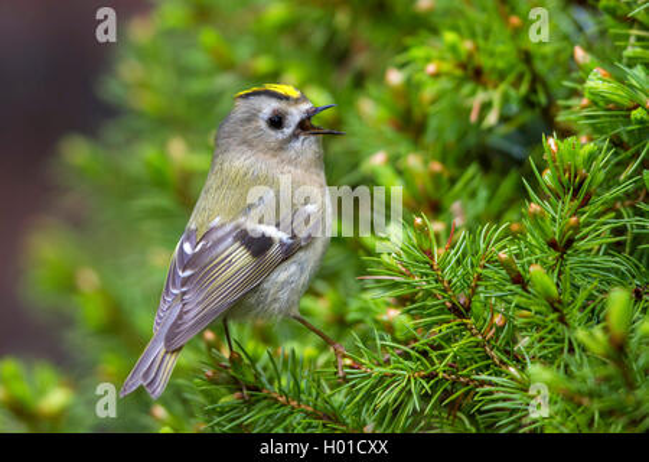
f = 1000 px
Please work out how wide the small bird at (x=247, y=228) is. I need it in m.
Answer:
0.034 m
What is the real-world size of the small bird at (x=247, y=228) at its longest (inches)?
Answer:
3.3 in, roughly.
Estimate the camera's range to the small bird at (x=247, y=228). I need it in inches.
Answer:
The small bird at (x=247, y=228) sits about 9.9 in away.
